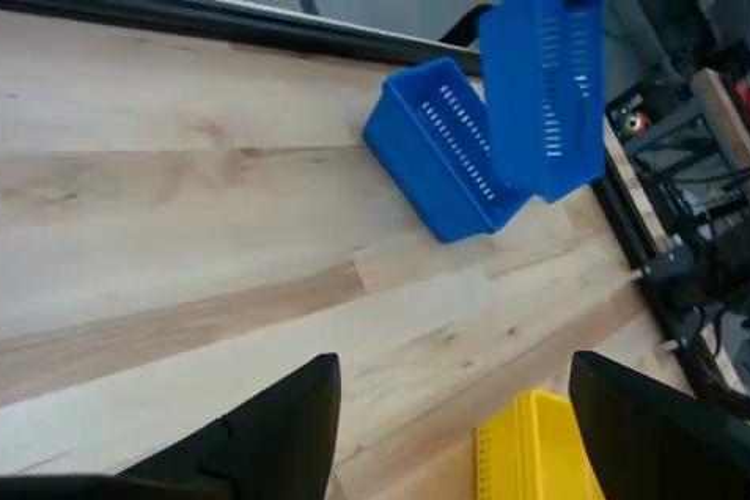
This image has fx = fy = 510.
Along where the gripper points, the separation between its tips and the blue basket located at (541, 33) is 29 centimeters.
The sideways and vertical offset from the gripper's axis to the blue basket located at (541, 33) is 8 centimeters right and 10 centimeters up.
